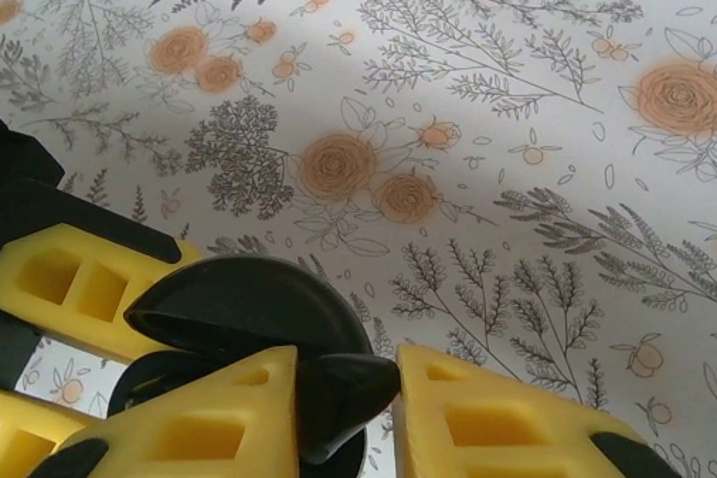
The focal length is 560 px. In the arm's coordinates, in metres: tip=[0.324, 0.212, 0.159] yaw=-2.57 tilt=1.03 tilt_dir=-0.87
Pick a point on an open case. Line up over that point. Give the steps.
Open case: pixel (244, 298)
Going straight down, the gripper lands at: (347, 375)
Offset right in the image ~ -0.017 m
Offset up in the image ~ 0.013 m
Image right, in the arm's axes = (cos(yaw), sin(yaw)) = (cos(-2.57), sin(-2.57)) = (-0.841, -0.541)
Image up, in the arm's axes = (-sin(yaw), cos(yaw)) = (0.541, -0.841)
Move = offset right * image right + offset up * image up = -0.017 * (-0.841, -0.541) + 0.013 * (0.541, -0.841) = (0.021, -0.002) m
New position = tip + move = (0.324, 0.212) + (0.021, -0.002) = (0.345, 0.210) m
Distance to move = sqrt(0.021**2 + (-0.002)**2) = 0.021 m
Lined up to begin with (within 0.02 m)? 0.021 >= 0.02, so no
